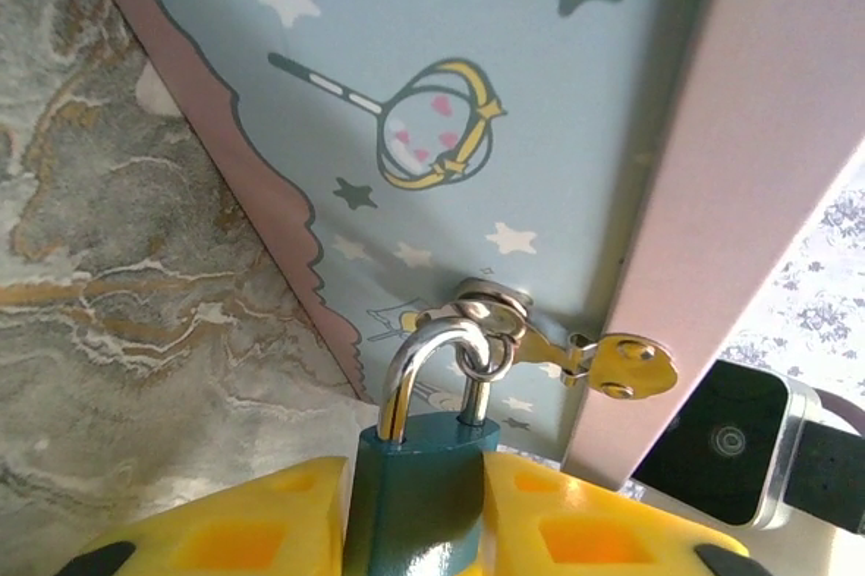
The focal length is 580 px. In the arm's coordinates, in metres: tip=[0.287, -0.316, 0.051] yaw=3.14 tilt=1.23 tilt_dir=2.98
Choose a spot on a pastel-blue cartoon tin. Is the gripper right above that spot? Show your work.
Pastel-blue cartoon tin: at (513, 81)
Spot straight below the gripper: (411, 487)
Gap right in the picture ≈ 0.000 m
Gap up in the picture ≈ 0.065 m
Picture right, in the arm's axes = (cos(yaw), sin(yaw)) = (cos(3.14), sin(3.14)) = (-1.000, 0.002)
Picture up, in the arm's axes = (-sin(yaw), cos(yaw)) = (-0.002, -1.000)
Move = gap right × picture right + gap up × picture up = 0.000 × (-1.000, 0.002) + 0.065 × (-0.002, -1.000) = (0.000, -0.065) m
New position = tip + move = (0.287, -0.316) + (0.000, -0.065) = (0.287, -0.381) m
Length of the move = √(0.000² + (-0.065)²) = 0.065 m
Lined up (within 0.02 m)? 0.065 ≥ 0.02, so no
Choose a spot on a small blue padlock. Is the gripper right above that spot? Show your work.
Small blue padlock: at (417, 504)
Spot straight below the gripper: (411, 487)
Gap right in the picture ≈ -0.005 m
Gap up in the picture ≈ 0.004 m
Picture right, in the arm's axes = (cos(yaw), sin(yaw)) = (cos(3.14), sin(3.14)) = (-1.000, 0.002)
Picture up, in the arm's axes = (-sin(yaw), cos(yaw)) = (-0.002, -1.000)
Move = gap right × picture right + gap up × picture up = -0.005 × (-1.000, 0.002) + 0.004 × (-0.002, -1.000) = (0.005, -0.004) m
New position = tip + move = (0.287, -0.316) + (0.005, -0.004) = (0.292, -0.320) m
Length of the move = √(0.005² + (-0.004)²) = 0.006 m
Lined up (within 0.02 m)? 0.006 < 0.02, so yes
